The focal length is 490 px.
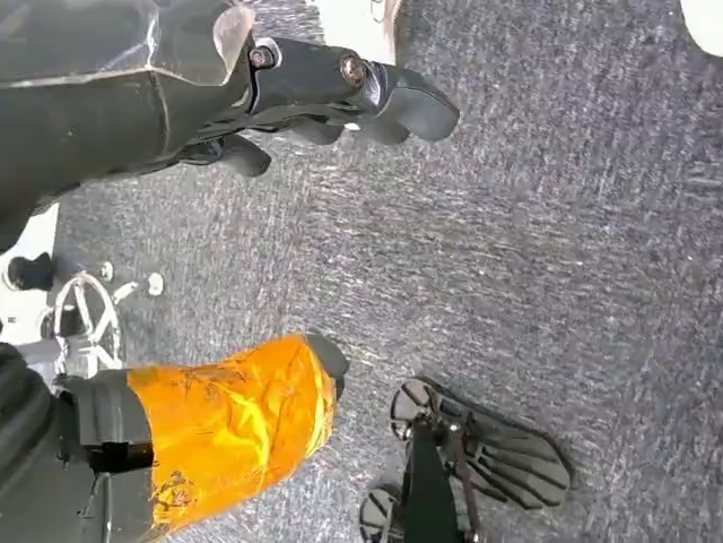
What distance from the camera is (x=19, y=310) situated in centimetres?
112.3

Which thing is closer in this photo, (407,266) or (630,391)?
(630,391)

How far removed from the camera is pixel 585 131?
56.6 cm

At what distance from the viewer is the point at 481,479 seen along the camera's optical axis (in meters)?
0.61

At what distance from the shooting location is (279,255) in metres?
0.81

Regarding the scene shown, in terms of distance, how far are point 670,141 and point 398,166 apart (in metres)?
0.32

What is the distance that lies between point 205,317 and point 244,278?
127 mm

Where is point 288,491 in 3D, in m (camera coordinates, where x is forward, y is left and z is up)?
(0.805, 0.122, -0.366)

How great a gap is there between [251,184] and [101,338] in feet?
1.64

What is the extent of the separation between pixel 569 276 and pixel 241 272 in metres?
0.53

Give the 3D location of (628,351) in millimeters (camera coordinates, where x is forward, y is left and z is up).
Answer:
(541, -282, -85)

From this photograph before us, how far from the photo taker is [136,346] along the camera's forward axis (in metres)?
1.03

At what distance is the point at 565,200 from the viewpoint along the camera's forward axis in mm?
577

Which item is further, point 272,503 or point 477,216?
point 272,503

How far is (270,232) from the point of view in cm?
82.5

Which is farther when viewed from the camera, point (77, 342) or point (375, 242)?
point (77, 342)

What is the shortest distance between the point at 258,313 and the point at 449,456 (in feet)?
1.33

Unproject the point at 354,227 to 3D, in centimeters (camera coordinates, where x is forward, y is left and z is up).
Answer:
(73.2, 1.2, 6.5)

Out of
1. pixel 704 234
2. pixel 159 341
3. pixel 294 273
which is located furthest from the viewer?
pixel 159 341

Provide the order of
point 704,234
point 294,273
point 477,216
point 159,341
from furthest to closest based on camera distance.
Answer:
point 159,341, point 294,273, point 477,216, point 704,234

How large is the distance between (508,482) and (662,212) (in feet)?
1.13

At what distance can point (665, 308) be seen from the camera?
0.52 m

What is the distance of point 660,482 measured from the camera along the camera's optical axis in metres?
0.52
